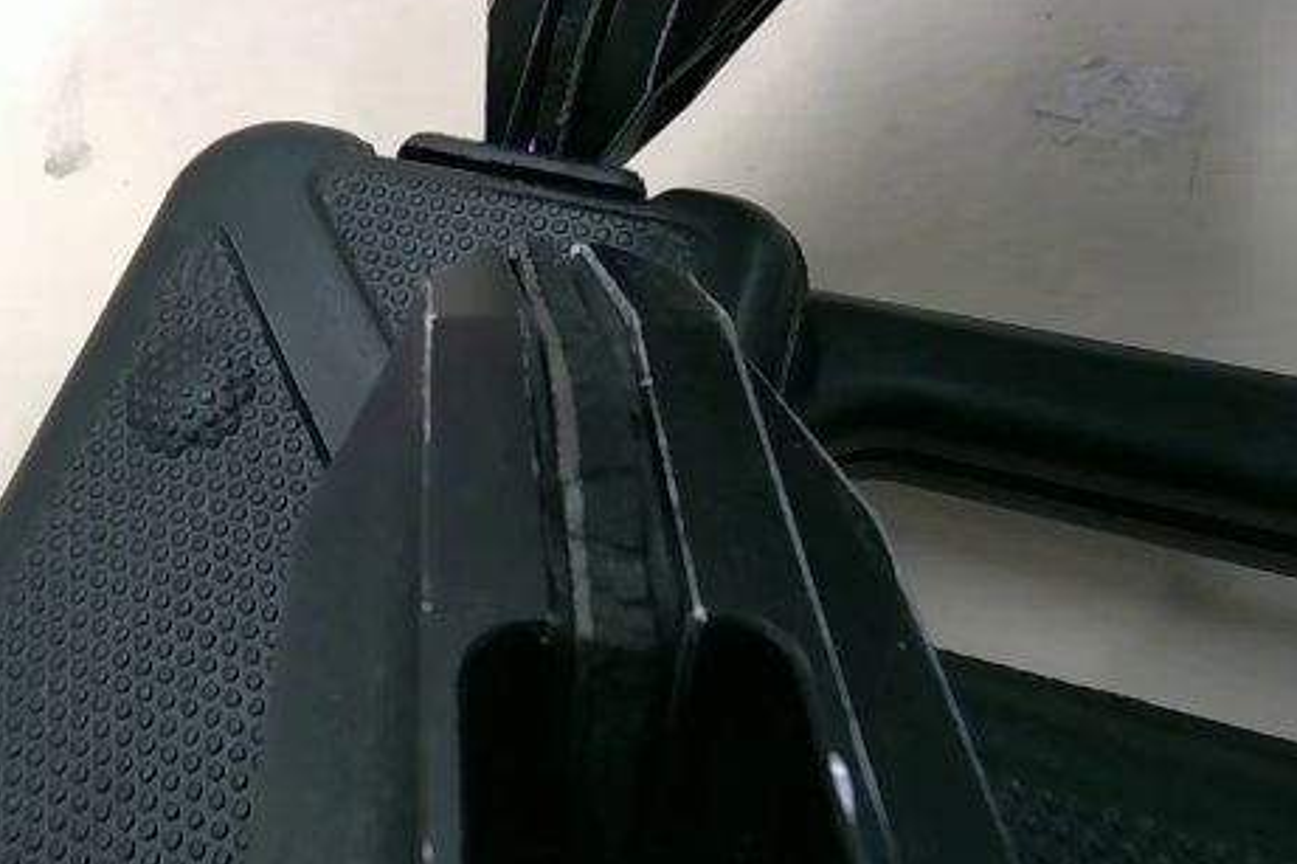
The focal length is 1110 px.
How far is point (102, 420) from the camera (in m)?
0.106
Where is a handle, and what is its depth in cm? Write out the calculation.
Pixel: (1081, 437)
Opposite edges: (1083, 522), (1118, 346)
Size in pixels = √((1118 − 1083)² + (522 − 346)²) = 179 px
Physical size ≈ 1.8 cm
Depth = focal length × physical size / size in pixels = 1110 × 1.8 / 179 = 11.2 cm
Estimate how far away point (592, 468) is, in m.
0.063
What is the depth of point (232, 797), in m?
0.085
